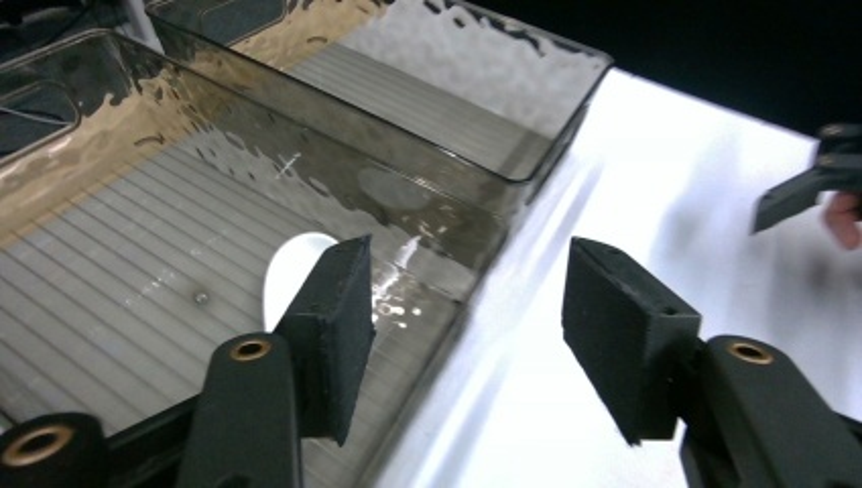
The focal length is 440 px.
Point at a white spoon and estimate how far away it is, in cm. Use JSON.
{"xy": [289, 279], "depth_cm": 23.1}
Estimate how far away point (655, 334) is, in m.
0.07
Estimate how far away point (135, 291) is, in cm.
23.2
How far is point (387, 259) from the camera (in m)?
0.26
